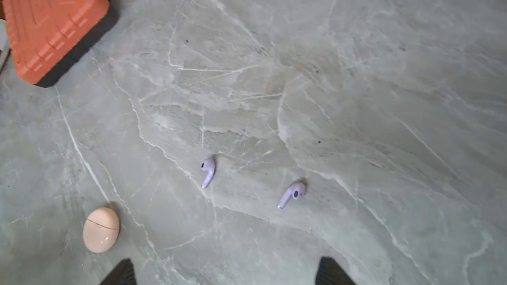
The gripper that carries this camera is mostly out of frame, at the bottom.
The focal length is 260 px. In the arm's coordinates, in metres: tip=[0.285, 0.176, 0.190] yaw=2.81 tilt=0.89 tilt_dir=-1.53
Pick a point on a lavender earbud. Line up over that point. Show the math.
Lavender earbud: at (297, 189)
Spot straight below the gripper: (300, 246)
Gap right in the image ≈ 0.003 m
Gap up in the image ≈ 0.047 m
Image right, in the arm's axes = (cos(yaw), sin(yaw)) = (cos(2.81), sin(2.81)) = (-0.946, 0.326)
Image up, in the arm's axes = (-sin(yaw), cos(yaw)) = (-0.326, -0.946)
Move = gap right × image right + gap up × image up = 0.003 × (-0.946, 0.326) + 0.047 × (-0.326, -0.946) = (-0.018, -0.043) m
Target = tip + move = (0.285, 0.176) + (-0.018, -0.043) = (0.267, 0.133) m
Distance to move = √((-0.018)² + (-0.043)²) = 0.047 m
Lined up before moving (within 0.02 m)? 0.047 ≥ 0.02, so no
